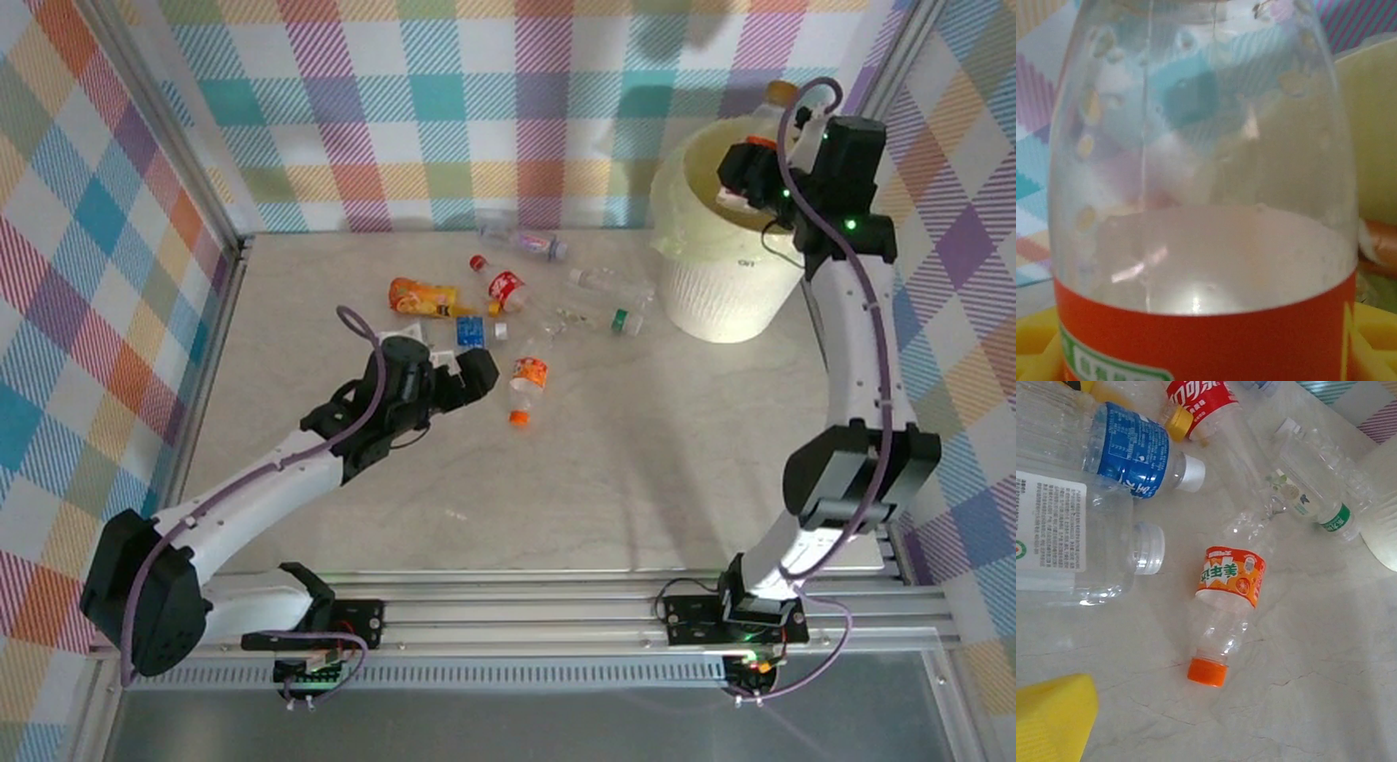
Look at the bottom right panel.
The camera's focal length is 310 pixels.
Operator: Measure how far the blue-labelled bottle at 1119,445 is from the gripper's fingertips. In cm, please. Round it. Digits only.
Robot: 20
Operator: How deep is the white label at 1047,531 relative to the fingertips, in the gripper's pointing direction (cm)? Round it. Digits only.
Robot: 11
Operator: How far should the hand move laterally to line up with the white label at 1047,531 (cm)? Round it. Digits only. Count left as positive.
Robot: 12
